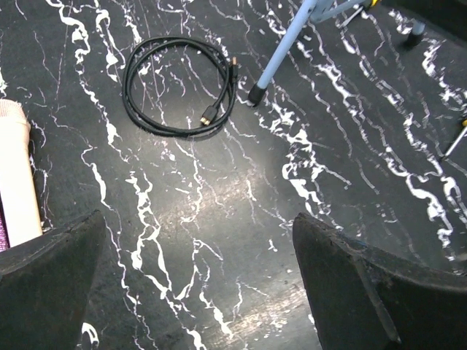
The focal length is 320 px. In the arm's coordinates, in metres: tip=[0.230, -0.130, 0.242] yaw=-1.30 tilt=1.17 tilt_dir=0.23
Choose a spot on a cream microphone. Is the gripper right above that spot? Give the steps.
Cream microphone: at (5, 127)
Going straight down, the gripper lands at: (181, 250)
Error right in the picture ≈ -0.201 m
Error up in the picture ≈ 0.129 m
Picture right, in the arm's axes = (cos(yaw), sin(yaw)) = (cos(-1.30), sin(-1.30)) = (0.267, -0.964)
Picture up, in the arm's axes = (-sin(yaw), cos(yaw)) = (0.964, 0.267)
Move = error right × picture right + error up × picture up = -0.201 × (0.267, -0.964) + 0.129 × (0.964, 0.267) = (0.071, 0.228) m
Target = tip + move = (0.230, -0.130) + (0.071, 0.228) = (0.301, 0.098) m
Length of the move = √(0.071² + 0.228²) = 0.239 m
Lined up (within 0.02 m)? 0.239 ≥ 0.02, so no
